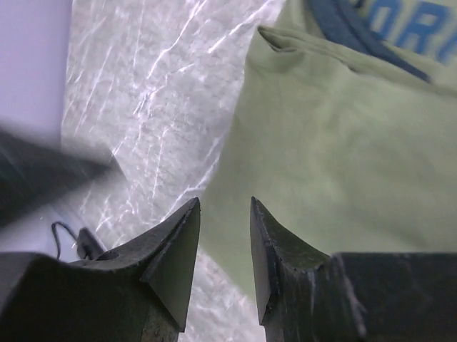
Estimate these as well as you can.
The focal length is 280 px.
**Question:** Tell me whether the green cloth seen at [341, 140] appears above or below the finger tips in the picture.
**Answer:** Above

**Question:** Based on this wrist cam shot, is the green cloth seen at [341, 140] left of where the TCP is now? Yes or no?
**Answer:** No

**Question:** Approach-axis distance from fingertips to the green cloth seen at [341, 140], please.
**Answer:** 2.6 in

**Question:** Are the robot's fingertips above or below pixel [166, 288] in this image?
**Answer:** Above

